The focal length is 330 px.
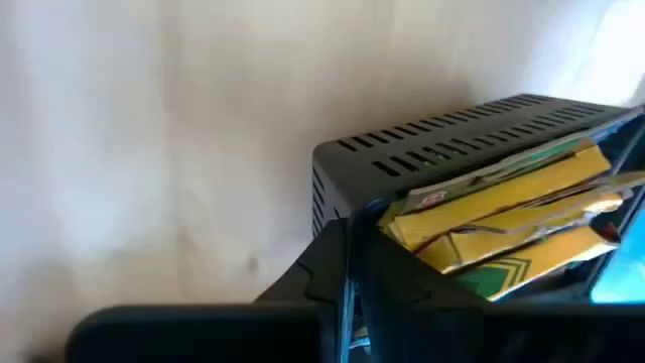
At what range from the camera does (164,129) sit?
5.35 inches

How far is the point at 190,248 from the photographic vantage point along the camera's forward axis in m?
0.164

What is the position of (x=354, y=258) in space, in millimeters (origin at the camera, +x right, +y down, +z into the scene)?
(10, 23, 98)

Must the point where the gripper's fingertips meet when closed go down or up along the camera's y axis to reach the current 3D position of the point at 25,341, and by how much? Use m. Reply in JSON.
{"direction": "down", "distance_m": 0.058}

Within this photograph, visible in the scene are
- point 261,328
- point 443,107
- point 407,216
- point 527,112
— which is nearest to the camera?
point 261,328

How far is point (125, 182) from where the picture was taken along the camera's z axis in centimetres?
14.0

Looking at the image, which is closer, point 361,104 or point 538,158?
point 538,158

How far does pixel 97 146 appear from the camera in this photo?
130mm

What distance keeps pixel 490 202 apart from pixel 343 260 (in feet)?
0.210

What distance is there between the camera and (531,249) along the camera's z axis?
0.373 feet

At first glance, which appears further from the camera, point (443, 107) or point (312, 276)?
point (443, 107)

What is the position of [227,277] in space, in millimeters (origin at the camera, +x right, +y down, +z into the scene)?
(-52, 54, 180)

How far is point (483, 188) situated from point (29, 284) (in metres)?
0.194

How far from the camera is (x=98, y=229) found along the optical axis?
0.473 feet

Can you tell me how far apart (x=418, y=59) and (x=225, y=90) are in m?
0.095

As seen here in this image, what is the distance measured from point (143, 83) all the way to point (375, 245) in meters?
0.107

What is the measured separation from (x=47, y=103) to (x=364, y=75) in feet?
0.419

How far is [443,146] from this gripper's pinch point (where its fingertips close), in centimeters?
5.5

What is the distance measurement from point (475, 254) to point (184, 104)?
12.2 cm

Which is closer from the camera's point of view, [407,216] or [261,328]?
[261,328]

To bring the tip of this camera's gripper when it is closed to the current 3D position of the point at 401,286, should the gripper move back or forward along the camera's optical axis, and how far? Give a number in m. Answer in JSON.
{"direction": "back", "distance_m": 0.044}

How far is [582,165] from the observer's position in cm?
12.4

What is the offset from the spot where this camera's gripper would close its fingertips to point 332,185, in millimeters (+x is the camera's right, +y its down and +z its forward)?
(-6, -17, 12)

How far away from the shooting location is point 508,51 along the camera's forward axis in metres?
0.179

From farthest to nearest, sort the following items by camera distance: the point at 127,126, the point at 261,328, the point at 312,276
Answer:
the point at 127,126
the point at 312,276
the point at 261,328

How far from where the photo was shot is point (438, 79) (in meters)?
0.171

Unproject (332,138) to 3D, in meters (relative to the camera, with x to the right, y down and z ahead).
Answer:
(0.006, -0.021, 0.165)
